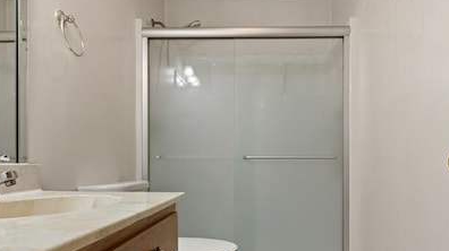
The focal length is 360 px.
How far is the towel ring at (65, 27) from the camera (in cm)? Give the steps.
Opposite edges: (61, 9), (78, 57)
Physical size ~ 20.2 cm
Apparent size = sqrt((78 - 61)**2 + (57 - 9)**2) = 51 px
Depth = focal length * physical size / apparent size = 360 * 20.2 / 51 = 142.6 cm
